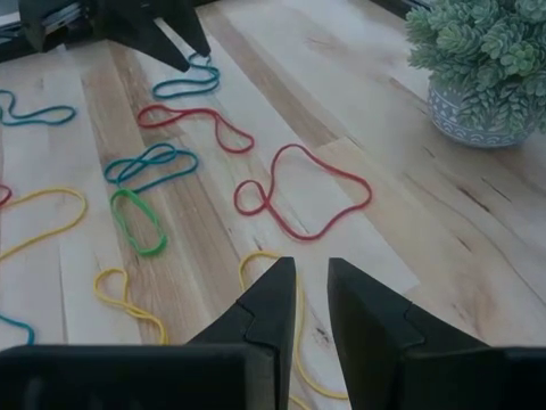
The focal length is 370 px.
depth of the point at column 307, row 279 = 24.7 cm
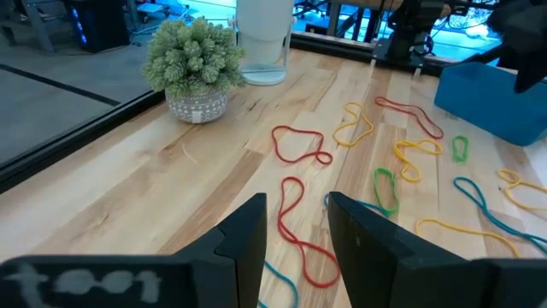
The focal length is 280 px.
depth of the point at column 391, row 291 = 6.1 cm
